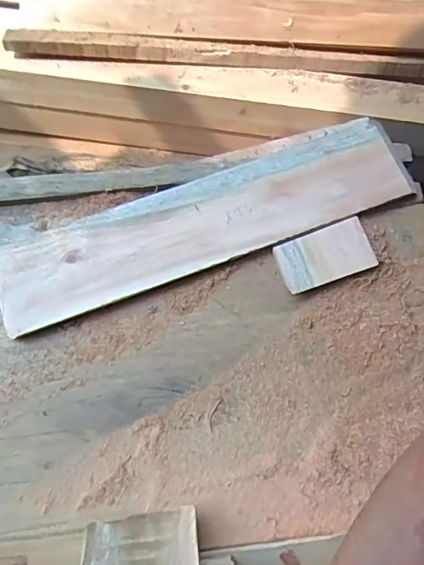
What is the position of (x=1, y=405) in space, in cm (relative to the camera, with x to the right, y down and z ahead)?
(-21.4, 12.5, 49.1)

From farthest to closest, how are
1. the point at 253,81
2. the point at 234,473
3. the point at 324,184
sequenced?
the point at 253,81 > the point at 324,184 > the point at 234,473

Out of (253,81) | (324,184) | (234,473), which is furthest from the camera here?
(253,81)

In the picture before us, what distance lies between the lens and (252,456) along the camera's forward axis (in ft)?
1.563

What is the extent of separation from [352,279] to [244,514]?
26.1 centimetres

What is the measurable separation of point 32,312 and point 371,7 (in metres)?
0.633

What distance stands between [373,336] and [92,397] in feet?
0.985

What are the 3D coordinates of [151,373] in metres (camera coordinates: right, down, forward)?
(-0.063, 0.095, 0.498)

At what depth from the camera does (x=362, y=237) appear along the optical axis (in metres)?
0.515

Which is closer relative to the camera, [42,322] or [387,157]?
[42,322]

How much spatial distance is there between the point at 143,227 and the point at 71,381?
0.586 ft

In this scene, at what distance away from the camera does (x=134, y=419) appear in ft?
1.593

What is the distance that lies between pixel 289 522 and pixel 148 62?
24.79 inches

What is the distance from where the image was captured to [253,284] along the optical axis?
1.710 ft

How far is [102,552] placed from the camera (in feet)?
1.370

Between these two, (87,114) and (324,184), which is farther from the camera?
(87,114)

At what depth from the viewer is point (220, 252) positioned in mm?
515

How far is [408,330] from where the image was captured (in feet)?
1.651

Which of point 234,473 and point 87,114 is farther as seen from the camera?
point 87,114

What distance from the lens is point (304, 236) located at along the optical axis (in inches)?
20.32

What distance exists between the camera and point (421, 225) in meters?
0.537

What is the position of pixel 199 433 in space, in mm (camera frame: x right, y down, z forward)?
(-12, 152, 482)

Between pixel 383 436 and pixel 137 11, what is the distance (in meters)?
0.663
